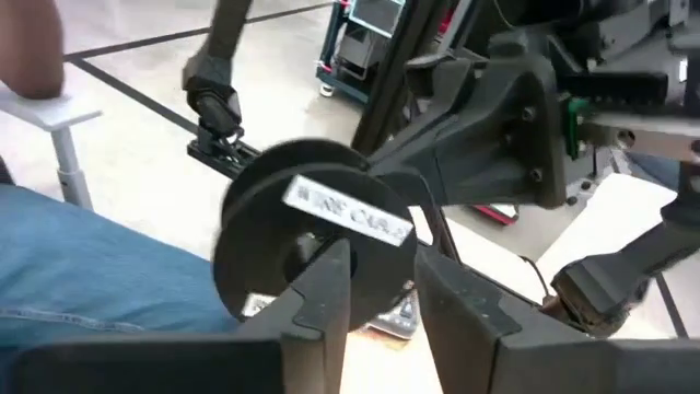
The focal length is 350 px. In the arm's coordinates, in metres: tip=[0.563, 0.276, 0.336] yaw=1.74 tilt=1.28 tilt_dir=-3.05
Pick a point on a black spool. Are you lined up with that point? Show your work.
Black spool: at (312, 236)
Going straight down, the gripper lands at: (371, 288)
Error right in the picture ≈ -0.024 m
Error up in the picture ≈ 0.003 m
Picture right, in the arm's axes = (cos(yaw), sin(yaw)) = (cos(1.74), sin(1.74)) = (-0.168, 0.986)
Picture up, in the arm's axes = (-sin(yaw), cos(yaw)) = (-0.986, -0.168)
Move = error right × picture right + error up × picture up = -0.024 × (-0.168, 0.986) + 0.003 × (-0.986, -0.168) = (0.001, -0.024) m
New position = tip + move = (0.563, 0.276) + (0.001, -0.024) = (0.564, 0.252) m
Distance to move = √(0.001² + (-0.024)²) = 0.024 m
Lined up (within 0.02 m)? 0.024 ≥ 0.02, so no
